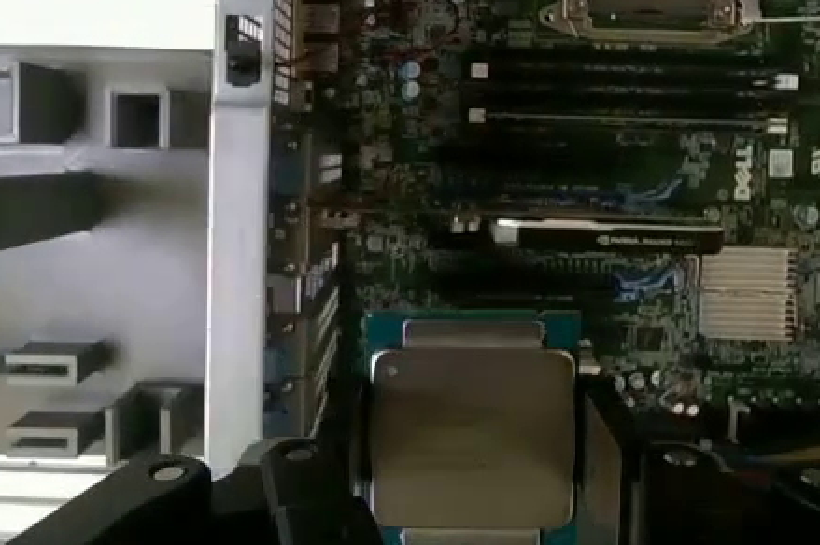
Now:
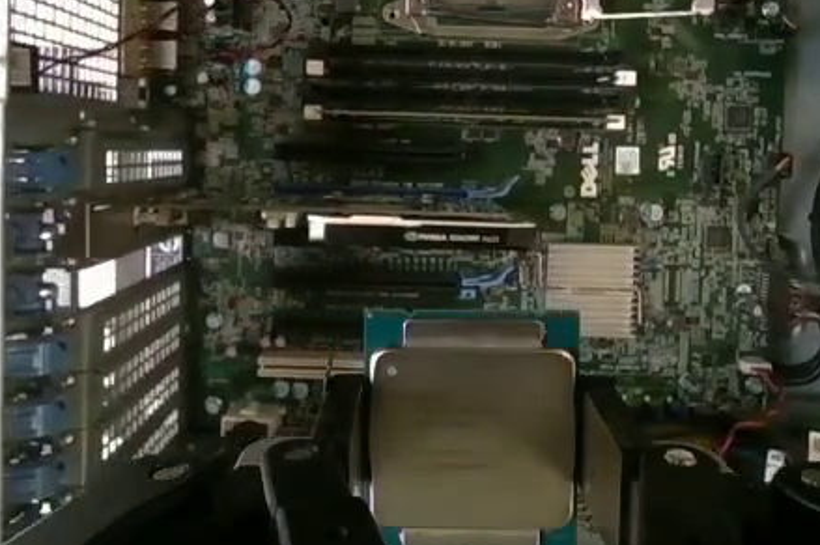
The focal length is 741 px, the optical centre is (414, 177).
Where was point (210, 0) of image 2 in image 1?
[370, 3]
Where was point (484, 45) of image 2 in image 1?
[640, 48]
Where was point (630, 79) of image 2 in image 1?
[792, 82]
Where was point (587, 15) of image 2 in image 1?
[747, 20]
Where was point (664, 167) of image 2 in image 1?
[816, 170]
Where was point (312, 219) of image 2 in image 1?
[504, 223]
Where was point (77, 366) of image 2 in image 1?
[295, 372]
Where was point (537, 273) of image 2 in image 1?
[691, 275]
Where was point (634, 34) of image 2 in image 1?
[788, 38]
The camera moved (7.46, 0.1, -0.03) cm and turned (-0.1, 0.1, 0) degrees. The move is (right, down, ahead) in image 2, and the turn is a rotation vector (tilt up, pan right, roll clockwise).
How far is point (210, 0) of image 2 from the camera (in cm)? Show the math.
In image 1: (370, 3)
Lens distortion: small
Corrected for the turn = (370, 3) rotated by (0.1, -0.1, 0) degrees = (369, 2)
Shift in x = 369 - 210 = 159 px
Pixels from centre = 369 - 414 = -45 px
Depth = (focal length * move right - pixels from centre * move ahead) / shift = (741 * 7.46 - (-45) * (-0.03)) / 159 = (5527.86 - 1.35) / 159 = 5526.51 / 159 = 34.8 cm
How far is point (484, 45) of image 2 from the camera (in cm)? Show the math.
In image 1: (640, 48)
Lens distortion: small
Corrected for the turn = (640, 48) rotated by (0.1, -0.1, 0) degrees = (639, 47)
Shift in x = 639 - 484 = 155 px
Pixels from centre = 639 - 414 = 225 px
Depth = (focal length * move right - pixels from centre * move ahead) / shift = (741 * 7.46 - 225 * (-0.03)) / 155 = (5527.86 - (-6.75)) / 155 = 5534.61 / 155 = 35.7 cm
